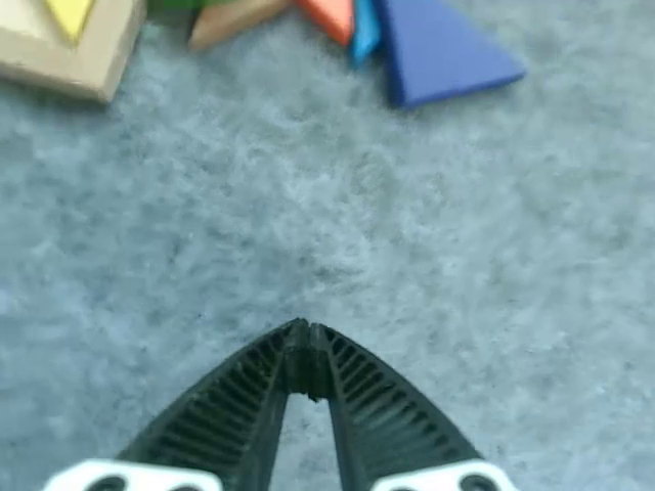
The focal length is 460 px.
Q: The dark blue triangle seen at column 440, row 56 from the surface at column 619, row 462, distance? Report lengths in metres. Number only.
A: 0.150
Q: What's the depth of the surface at column 342, row 303 in this frame? Report lengths in metres. Number only.
A: 0.146
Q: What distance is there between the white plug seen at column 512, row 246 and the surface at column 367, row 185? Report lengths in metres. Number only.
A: No white plug visible.
Q: Could you estimate how far the surface at column 95, row 313 is from the camera? Report lengths in metres. Number only.
A: 0.130
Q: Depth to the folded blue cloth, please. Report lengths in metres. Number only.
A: Not in the image.
